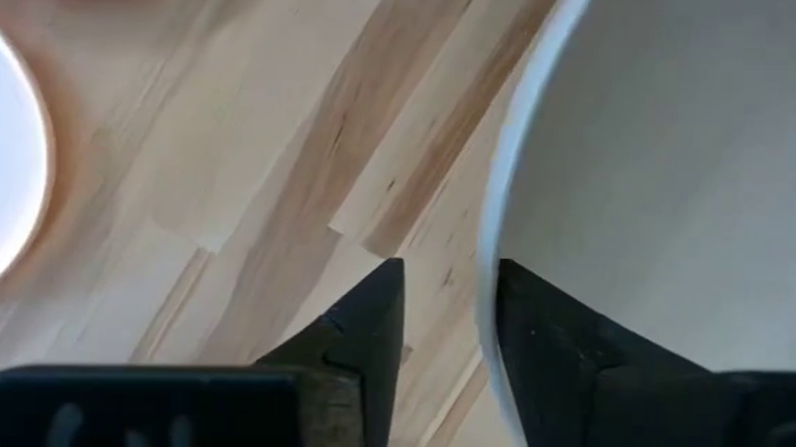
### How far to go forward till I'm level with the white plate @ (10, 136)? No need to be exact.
13 cm

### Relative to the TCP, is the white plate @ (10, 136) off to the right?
No

